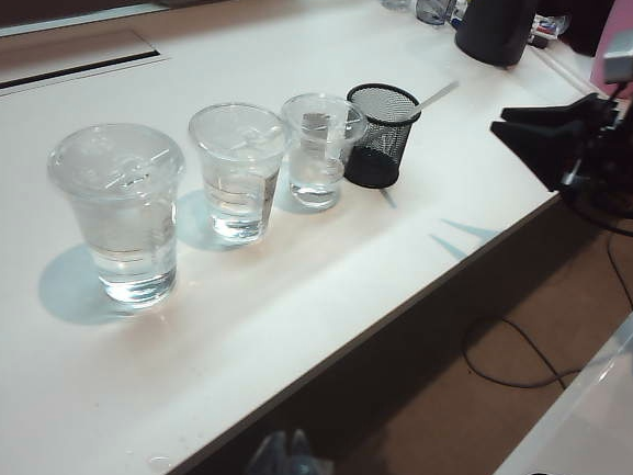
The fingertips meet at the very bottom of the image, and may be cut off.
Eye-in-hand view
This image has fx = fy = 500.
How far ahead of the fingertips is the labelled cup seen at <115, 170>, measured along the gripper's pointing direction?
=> Still 293 mm.
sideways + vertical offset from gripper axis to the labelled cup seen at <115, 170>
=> You'd move 159 mm to the left and 48 mm down.
